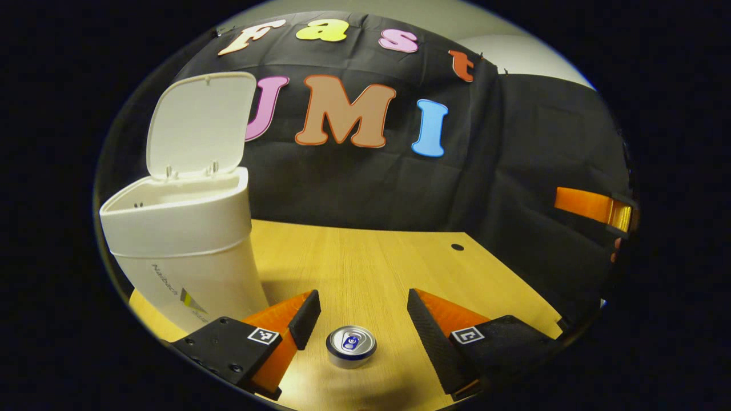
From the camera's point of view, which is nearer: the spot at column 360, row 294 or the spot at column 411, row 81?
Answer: the spot at column 360, row 294
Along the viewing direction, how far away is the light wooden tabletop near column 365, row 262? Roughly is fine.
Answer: 47 cm
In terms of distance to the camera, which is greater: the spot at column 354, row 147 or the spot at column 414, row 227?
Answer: the spot at column 414, row 227
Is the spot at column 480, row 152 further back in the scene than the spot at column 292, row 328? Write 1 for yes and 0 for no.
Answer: 1
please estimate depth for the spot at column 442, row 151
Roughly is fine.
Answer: 66 cm
